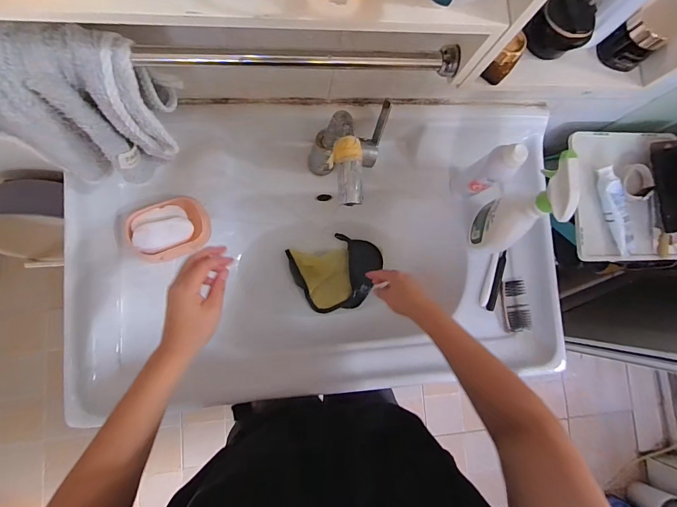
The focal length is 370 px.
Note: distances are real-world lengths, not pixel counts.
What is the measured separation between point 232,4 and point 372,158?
1.178ft

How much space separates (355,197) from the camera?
0.43m

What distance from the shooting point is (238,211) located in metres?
0.68

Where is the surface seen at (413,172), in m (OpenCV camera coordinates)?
(0.144, -0.157, 0.709)

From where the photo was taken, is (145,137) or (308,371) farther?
(308,371)

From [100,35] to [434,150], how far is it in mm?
528

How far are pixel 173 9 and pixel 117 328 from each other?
0.49m

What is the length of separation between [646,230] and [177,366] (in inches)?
35.04

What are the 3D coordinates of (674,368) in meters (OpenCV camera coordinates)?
(0.757, 0.259, 0.827)

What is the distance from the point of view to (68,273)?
1.812ft

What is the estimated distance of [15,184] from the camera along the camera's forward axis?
0.84 metres

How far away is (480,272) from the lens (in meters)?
0.69

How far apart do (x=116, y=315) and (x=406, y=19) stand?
0.58 meters

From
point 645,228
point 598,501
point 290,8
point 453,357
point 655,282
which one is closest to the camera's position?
point 290,8

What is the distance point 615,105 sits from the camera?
712mm

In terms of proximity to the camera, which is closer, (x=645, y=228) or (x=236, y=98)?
(x=236, y=98)

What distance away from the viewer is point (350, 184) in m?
0.43

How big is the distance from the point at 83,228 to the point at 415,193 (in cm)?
56.9

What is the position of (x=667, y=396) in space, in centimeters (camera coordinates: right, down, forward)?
(139.0, 60.5, 155.2)

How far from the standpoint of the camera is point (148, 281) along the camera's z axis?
622 mm

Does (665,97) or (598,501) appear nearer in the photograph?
(598,501)

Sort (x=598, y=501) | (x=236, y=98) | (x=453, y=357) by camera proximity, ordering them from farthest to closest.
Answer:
(x=236, y=98), (x=453, y=357), (x=598, y=501)

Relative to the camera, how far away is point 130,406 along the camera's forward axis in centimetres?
38.9
